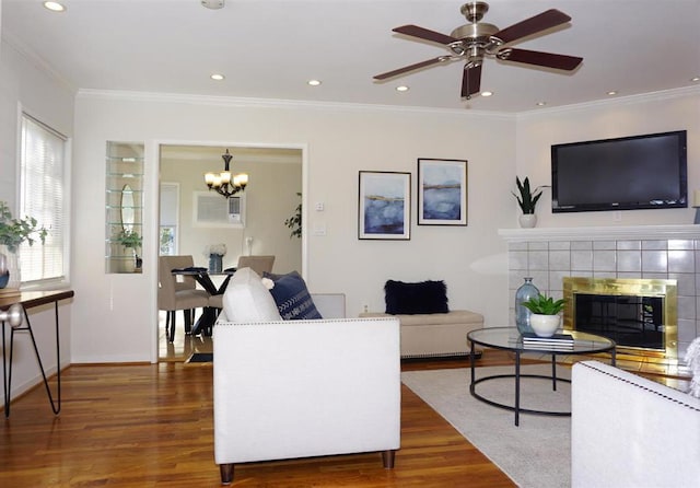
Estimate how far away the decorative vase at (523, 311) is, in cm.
336.7
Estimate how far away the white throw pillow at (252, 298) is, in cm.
223.0
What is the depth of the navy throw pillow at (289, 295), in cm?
278.7
